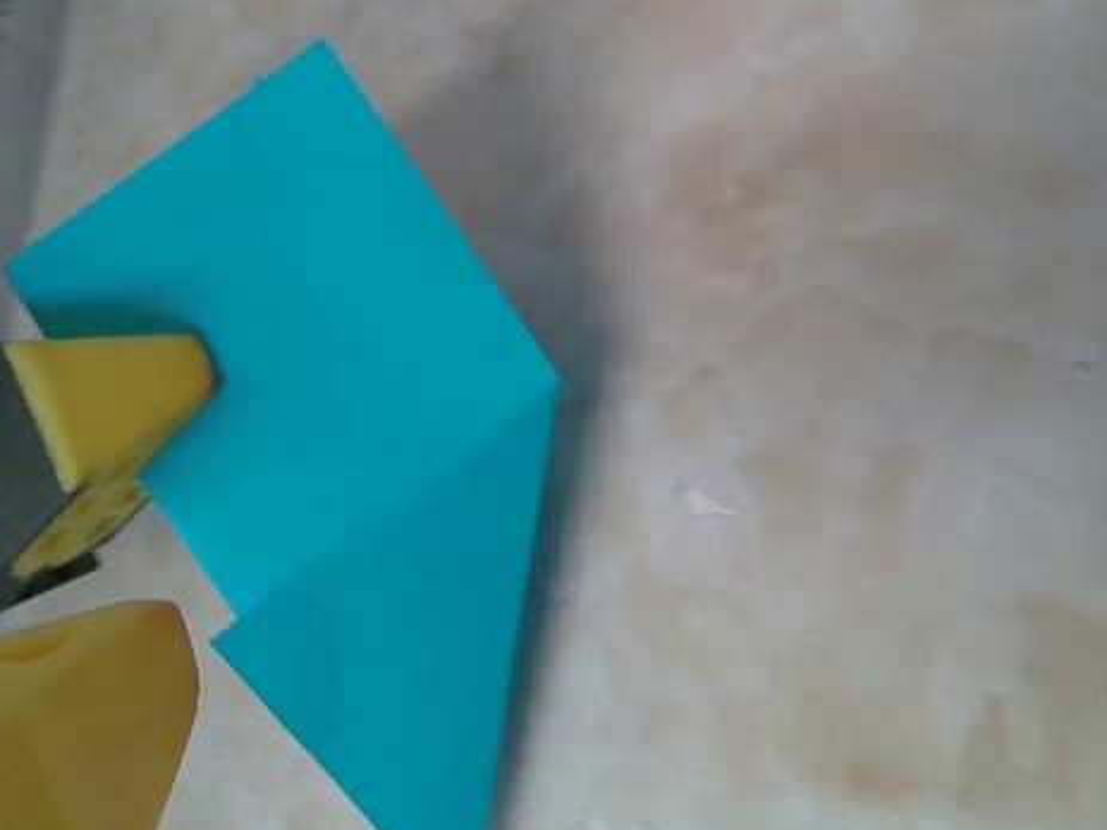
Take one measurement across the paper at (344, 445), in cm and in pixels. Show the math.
Physical size ~ 15.1 cm
Edge pixels: (153, 162), (507, 688)
Size in pixels = sqrt((507 - 153)**2 + (688 - 162)**2) = 634 px
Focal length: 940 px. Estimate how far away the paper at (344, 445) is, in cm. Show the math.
Depth = focal length * physical size / size in pixels = 940 * 15.1 / 634 = 22.4 cm
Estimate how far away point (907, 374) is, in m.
0.182
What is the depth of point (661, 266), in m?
0.234
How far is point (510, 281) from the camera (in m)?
0.275
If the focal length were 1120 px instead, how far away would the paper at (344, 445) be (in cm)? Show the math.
Depth = focal length * physical size / size in pixels = 1120 * 15.1 / 634 = 26.7 cm
